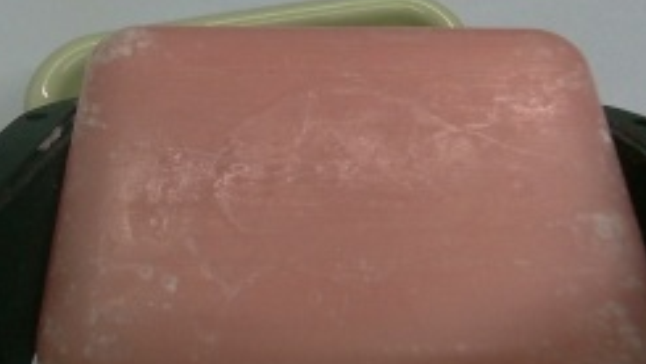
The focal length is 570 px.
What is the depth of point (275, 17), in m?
0.162
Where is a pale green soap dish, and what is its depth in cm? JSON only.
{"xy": [378, 9], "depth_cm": 16.7}
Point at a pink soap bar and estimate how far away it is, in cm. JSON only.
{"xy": [346, 238], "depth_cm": 6.8}
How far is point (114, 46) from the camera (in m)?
0.080
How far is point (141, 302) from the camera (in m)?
0.065
